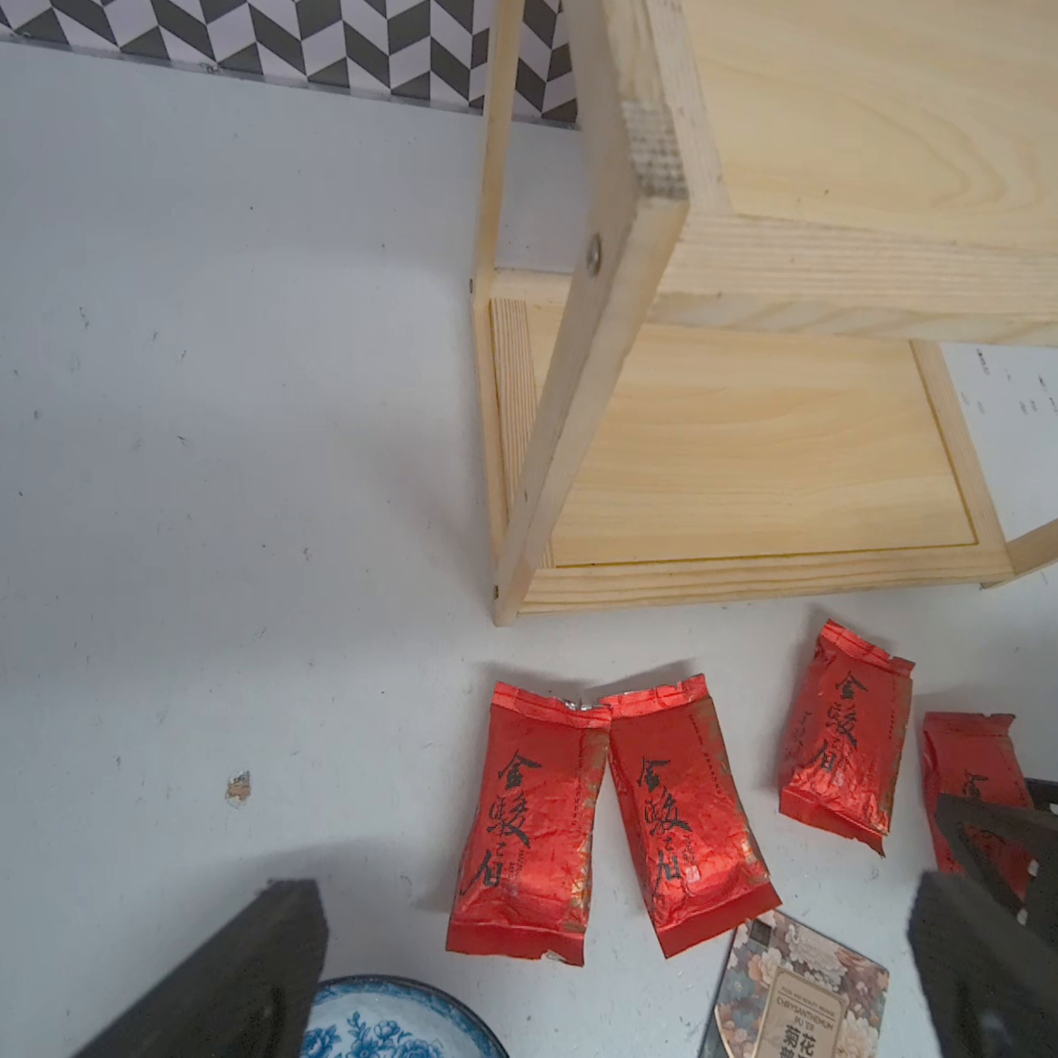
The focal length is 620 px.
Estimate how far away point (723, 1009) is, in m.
0.27
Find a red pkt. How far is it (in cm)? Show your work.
Position in the image: (525, 865)
Edge pixels: (476, 817), (592, 831)
Apparent size = sqrt((592 - 476)^2 + (831 - 817)^2) = 117 px
Real size: about 4.8 cm
Depth = focal length * real size / apparent size = 620 * 4.8 / 117 = 25.4 cm
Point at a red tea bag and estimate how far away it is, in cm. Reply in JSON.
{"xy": [847, 721], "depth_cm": 30.3}
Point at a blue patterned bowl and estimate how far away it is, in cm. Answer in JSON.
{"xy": [376, 1017], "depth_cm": 22.7}
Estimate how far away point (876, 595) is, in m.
0.37
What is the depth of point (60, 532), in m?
0.27
